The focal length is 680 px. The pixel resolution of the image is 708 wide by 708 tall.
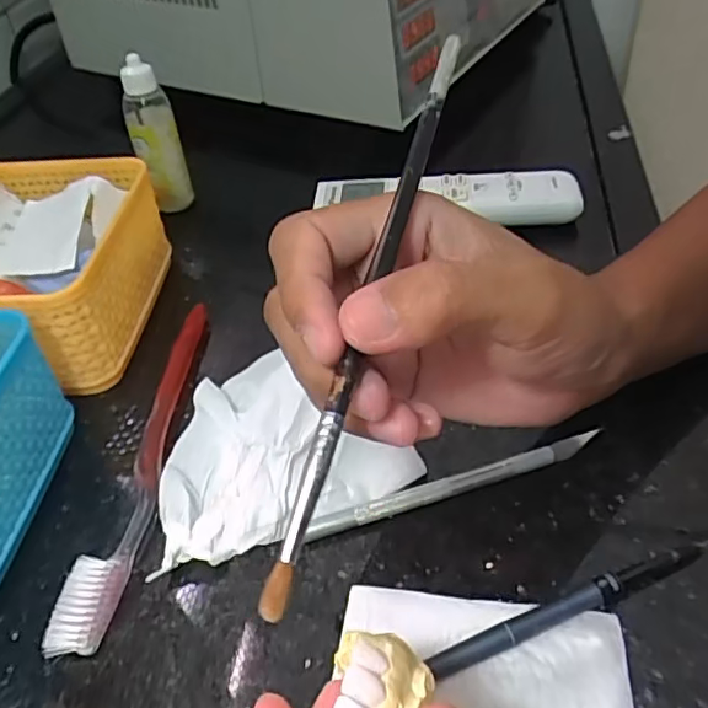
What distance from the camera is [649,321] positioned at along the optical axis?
24.3 cm

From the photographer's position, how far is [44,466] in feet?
0.981

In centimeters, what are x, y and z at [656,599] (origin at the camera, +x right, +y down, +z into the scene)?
(10.9, 8.8, 24.7)

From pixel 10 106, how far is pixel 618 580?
0.675m

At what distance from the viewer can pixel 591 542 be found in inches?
10.38

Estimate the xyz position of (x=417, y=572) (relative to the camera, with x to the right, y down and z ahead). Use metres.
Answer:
(0.024, 0.083, 0.260)

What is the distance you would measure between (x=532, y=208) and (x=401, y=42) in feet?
0.542

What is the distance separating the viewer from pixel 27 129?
68.7 cm

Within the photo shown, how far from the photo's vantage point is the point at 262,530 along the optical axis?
26.7cm

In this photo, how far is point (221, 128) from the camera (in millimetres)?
606

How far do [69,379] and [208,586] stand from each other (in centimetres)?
13.5

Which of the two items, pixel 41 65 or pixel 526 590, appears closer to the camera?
pixel 526 590

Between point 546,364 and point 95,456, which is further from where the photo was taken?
point 95,456

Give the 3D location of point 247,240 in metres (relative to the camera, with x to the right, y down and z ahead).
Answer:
(-0.103, -0.110, 0.661)

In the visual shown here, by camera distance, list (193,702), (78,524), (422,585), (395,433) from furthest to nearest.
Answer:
(78,524)
(422,585)
(193,702)
(395,433)

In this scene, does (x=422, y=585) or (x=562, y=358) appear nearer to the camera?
(x=562, y=358)

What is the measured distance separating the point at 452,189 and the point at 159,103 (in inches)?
8.12

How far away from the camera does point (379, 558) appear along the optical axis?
0.873ft

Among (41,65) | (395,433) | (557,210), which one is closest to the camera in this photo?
(395,433)

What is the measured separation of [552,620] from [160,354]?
0.800 ft

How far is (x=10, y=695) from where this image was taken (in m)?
0.240

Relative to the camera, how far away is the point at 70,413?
1.057ft

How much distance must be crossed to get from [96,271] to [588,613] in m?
0.256
